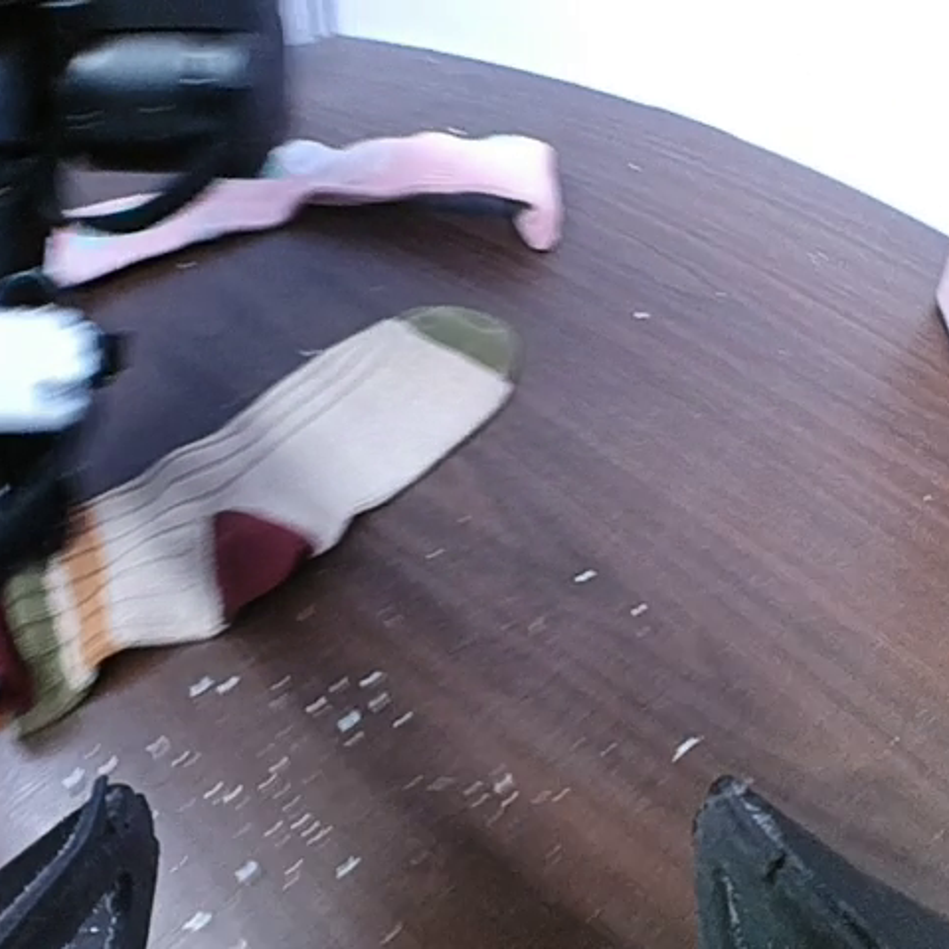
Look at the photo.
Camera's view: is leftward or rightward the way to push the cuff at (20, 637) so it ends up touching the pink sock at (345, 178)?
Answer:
Rightward.
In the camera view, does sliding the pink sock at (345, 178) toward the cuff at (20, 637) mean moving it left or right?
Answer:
Left.
